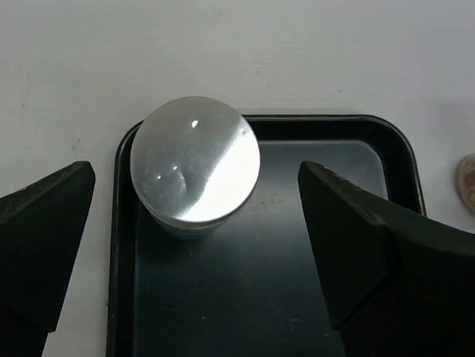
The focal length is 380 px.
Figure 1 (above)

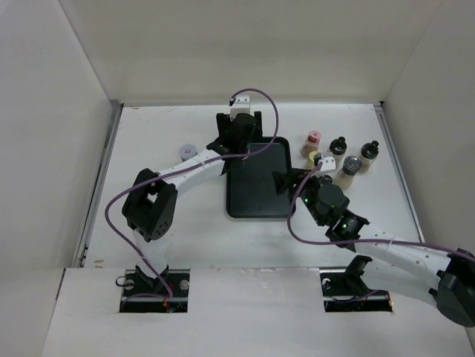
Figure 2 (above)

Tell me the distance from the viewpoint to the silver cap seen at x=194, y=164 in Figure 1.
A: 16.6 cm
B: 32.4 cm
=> A: 16.6 cm
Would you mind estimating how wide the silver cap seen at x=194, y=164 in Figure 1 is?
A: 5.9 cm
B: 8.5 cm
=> A: 5.9 cm
